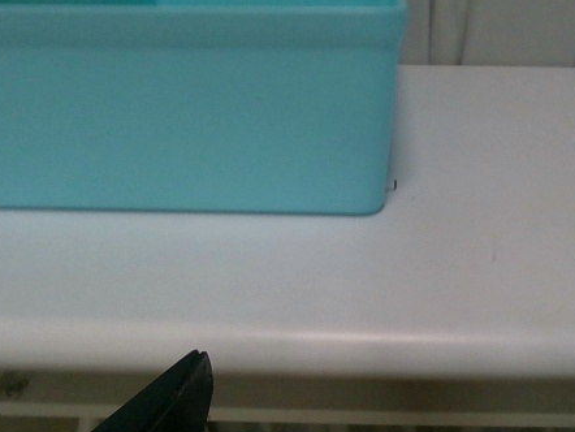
[INFO] range to the turquoise bin at column 182, row 109 from gripper tips (centimeters): 22.5
